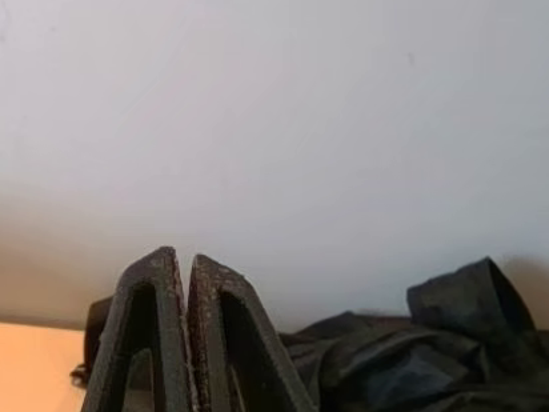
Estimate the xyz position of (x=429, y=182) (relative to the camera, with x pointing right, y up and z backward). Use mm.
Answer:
(117, 16, -719)

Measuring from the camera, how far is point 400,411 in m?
0.680

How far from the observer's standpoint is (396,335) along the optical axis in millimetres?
709

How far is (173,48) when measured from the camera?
2.098 feet

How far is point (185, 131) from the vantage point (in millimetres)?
684

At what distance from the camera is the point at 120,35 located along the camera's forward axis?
63.3 cm

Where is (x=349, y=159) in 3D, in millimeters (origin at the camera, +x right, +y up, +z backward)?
(54, 34, -703)

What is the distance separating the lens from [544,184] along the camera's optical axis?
0.721 meters

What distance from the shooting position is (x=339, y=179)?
71.6 cm

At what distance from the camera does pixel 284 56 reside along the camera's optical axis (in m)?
0.647

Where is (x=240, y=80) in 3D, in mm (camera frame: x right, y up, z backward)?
(-29, 90, -658)

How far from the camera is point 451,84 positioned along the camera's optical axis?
0.664m

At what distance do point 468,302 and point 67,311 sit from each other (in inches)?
14.29

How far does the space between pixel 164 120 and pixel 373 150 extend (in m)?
0.162
